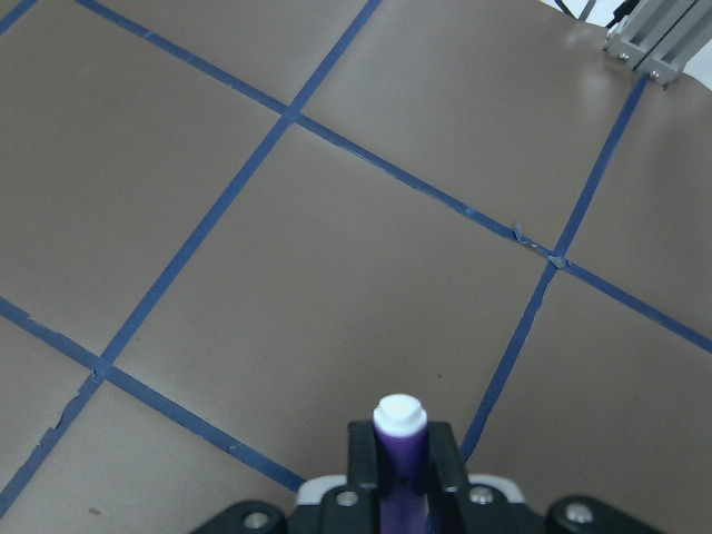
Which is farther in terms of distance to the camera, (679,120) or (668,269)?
(679,120)

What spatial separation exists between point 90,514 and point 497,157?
15.48 inches

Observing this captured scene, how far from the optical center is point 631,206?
1.421 feet

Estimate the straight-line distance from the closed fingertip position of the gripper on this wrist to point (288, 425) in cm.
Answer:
20.4

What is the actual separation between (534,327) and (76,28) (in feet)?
1.46

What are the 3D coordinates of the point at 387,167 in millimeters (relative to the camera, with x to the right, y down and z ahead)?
(23, -83, 421)

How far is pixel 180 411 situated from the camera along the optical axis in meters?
0.34

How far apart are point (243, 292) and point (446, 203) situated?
175mm

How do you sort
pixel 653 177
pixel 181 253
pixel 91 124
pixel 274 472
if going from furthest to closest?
1. pixel 653 177
2. pixel 91 124
3. pixel 181 253
4. pixel 274 472

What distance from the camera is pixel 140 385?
34.8 centimetres

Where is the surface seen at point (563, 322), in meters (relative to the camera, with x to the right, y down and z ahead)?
(0.156, 0.041, 0.394)

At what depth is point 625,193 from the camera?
1.433 feet

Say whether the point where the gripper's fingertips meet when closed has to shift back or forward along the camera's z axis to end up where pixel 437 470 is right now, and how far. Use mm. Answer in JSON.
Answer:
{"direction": "back", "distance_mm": 36}

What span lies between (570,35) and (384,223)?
0.27 meters

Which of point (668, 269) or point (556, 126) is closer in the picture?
point (668, 269)

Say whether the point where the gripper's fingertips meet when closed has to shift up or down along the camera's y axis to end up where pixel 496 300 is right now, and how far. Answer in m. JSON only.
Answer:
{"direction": "up", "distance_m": 0.033}

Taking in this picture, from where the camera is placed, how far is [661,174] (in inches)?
17.59

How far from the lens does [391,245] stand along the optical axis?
1.309ft

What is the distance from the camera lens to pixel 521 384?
0.38 meters

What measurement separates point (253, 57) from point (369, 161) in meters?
0.14

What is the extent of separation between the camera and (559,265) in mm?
409

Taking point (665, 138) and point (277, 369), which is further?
point (665, 138)

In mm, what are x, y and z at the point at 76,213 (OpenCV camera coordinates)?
(-208, -41, 380)

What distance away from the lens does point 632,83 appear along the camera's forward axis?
0.47 metres

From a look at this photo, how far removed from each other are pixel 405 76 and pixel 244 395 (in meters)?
0.30

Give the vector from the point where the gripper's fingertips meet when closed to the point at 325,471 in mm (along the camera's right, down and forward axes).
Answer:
(-35, 77, 183)

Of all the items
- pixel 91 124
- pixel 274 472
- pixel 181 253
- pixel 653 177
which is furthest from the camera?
pixel 653 177
